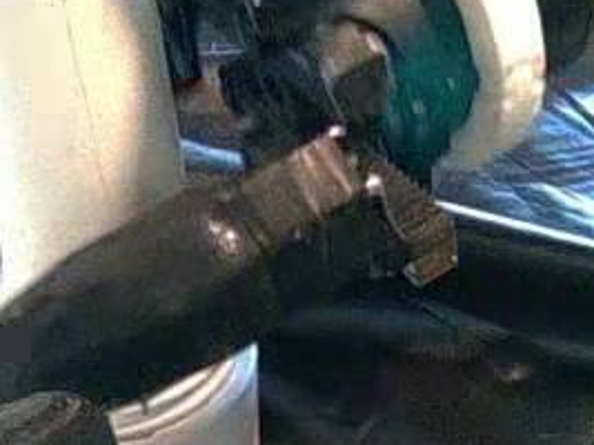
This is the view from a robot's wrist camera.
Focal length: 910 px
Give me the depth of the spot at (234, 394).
approx. 16.7 cm
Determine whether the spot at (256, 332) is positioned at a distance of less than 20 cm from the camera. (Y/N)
Y
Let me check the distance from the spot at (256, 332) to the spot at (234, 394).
approx. 4.0 cm
